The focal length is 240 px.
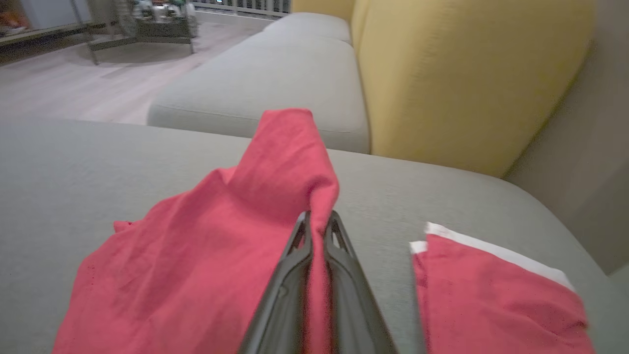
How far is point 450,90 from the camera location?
44.5 cm

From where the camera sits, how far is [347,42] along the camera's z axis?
56.87 inches

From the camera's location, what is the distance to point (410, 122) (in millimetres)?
503

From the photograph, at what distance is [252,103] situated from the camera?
607mm

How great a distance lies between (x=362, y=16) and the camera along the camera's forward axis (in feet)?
4.46

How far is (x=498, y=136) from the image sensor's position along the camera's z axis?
48.5 cm

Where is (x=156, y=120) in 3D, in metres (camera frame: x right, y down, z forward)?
(-0.394, -0.139, 0.602)

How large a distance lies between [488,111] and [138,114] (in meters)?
1.42

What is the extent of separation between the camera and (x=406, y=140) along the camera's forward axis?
52.8 cm

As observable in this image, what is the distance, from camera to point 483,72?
1.367 feet

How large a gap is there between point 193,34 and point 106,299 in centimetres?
277.4

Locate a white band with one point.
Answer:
(508, 253)

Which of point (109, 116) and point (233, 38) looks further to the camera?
point (233, 38)

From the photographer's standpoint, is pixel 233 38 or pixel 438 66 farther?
pixel 233 38

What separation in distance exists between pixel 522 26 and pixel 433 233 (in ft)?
1.25

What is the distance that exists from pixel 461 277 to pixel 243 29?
133.84 inches

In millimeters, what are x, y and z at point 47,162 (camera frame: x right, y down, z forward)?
(-354, -17, 308)

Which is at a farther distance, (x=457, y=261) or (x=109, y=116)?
(x=109, y=116)
